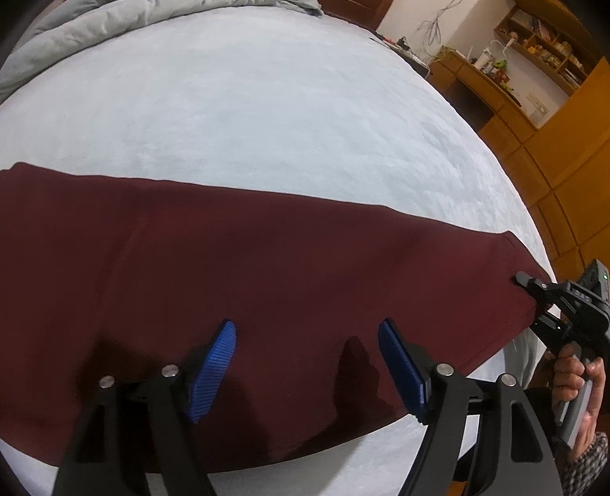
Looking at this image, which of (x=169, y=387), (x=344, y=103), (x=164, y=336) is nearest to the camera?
(x=169, y=387)

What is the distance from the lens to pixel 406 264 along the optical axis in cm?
17.1

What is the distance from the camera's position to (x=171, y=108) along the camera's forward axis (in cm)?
19.8

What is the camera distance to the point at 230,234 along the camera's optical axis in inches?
5.48

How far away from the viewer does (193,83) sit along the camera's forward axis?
23.4cm

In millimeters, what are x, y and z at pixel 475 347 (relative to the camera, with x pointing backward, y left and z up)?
(-157, -148, -84)

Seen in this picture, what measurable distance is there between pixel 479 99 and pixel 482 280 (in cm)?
196.7

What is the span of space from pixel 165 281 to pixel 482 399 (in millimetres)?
152

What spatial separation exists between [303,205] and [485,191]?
38.1 centimetres

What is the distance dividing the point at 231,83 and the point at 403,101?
36.0cm

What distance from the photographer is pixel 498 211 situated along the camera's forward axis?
0.330 meters

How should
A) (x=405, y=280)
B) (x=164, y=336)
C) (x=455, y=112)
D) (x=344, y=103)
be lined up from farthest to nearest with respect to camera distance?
1. (x=455, y=112)
2. (x=344, y=103)
3. (x=405, y=280)
4. (x=164, y=336)

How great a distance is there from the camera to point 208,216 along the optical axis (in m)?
0.141

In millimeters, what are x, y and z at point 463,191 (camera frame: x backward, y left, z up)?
(-300, -240, 89)

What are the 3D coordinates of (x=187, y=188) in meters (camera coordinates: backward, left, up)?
(-0.146, 0.079, 0.041)

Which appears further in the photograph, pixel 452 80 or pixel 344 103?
pixel 452 80

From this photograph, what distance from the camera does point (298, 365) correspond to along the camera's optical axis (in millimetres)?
116

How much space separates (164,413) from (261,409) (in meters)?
0.067

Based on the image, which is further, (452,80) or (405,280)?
(452,80)

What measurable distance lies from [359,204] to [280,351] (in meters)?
0.128

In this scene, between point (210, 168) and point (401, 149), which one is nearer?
point (210, 168)

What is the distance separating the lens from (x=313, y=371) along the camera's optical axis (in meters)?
0.117

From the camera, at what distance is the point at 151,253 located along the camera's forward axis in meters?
0.118
